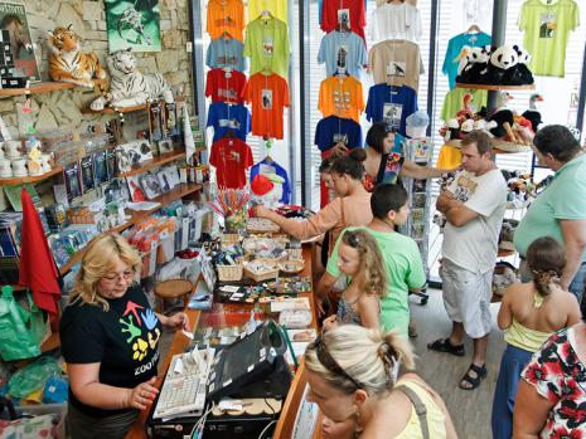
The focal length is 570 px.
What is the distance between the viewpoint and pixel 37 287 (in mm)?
3878

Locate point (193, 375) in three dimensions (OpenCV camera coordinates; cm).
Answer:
(-38, 60, 221)

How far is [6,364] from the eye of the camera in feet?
13.5

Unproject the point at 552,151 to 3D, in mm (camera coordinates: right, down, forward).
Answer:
(1533, -402, 3298)

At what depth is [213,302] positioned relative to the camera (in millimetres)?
3366

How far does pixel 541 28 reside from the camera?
5.00 meters

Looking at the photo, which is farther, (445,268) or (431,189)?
(431,189)

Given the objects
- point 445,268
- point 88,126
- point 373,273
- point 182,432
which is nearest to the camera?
point 182,432

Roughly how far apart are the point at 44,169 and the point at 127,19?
1.93 m

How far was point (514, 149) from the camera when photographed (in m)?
3.98

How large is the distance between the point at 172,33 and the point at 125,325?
4481mm

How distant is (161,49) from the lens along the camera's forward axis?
5.87 m

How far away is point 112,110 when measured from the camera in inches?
196

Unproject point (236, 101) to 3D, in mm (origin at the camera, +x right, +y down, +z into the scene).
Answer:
(-612, -1284, 6173)

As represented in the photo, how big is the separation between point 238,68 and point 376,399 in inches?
198

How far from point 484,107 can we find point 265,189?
2.10m

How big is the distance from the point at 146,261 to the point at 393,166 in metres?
2.44

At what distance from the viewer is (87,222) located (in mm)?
4658

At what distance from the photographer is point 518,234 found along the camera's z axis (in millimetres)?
3602

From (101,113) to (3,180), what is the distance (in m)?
1.48

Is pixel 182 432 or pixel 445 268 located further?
pixel 445 268

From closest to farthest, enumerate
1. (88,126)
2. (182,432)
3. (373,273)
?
(182,432) → (373,273) → (88,126)

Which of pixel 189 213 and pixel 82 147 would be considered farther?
pixel 189 213
